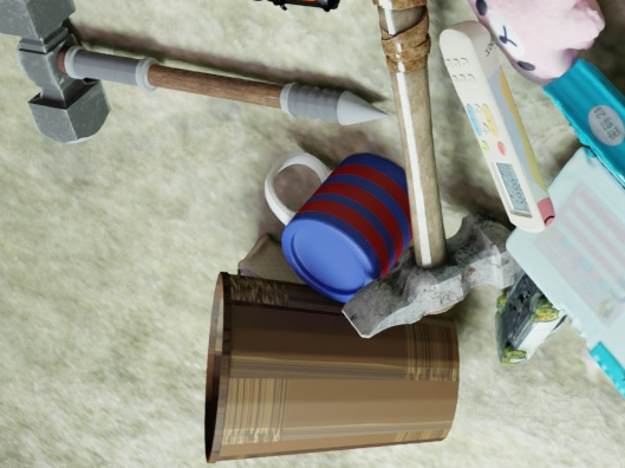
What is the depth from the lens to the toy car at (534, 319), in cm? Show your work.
Opposite edges: (499, 360), (555, 307)
Physical size across the line of sight: about 5.3 cm
Apparent size = sqrt((555 - 499)^2 + (360 - 307)^2) = 77 px
Focal length: about 1080 px
Distance from the camera = focal length * physical size / apparent size = 1080 * 5.3 / 77 = 74.3 cm
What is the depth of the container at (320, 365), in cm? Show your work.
Opposite edges: (206, 367), (459, 367)
Physical size across the line of sight: about 18.4 cm
Apparent size = 459 - 206 = 253 px
Distance from the camera = focal length * physical size / apparent size = 1080 * 18.4 / 253 = 78.5 cm
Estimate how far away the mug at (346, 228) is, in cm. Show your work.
Opposite edges: (345, 158), (345, 303)
Physical size across the line of sight: about 10.2 cm
Apparent size = 303 - 158 = 145 px
Distance from the camera = focal length * physical size / apparent size = 1080 * 10.2 / 145 = 76.0 cm
